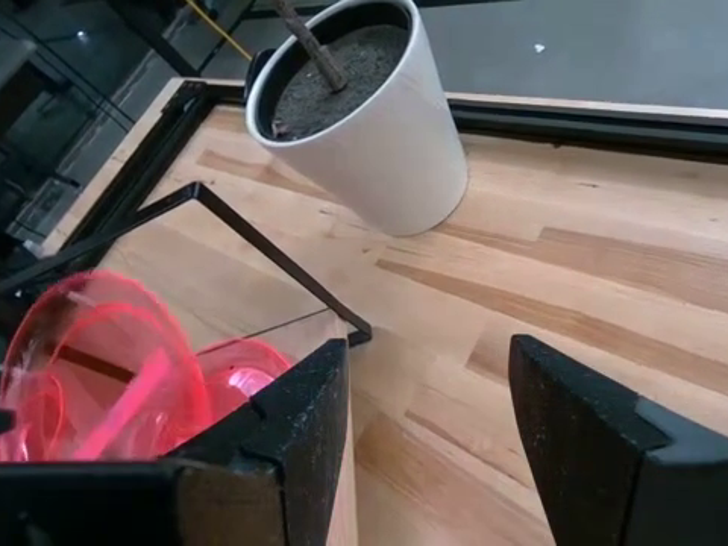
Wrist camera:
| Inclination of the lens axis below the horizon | 47 degrees |
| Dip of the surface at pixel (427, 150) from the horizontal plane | 83 degrees |
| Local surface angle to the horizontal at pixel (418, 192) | 83 degrees |
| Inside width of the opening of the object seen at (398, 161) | 5 inches |
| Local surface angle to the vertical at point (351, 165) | 10 degrees |
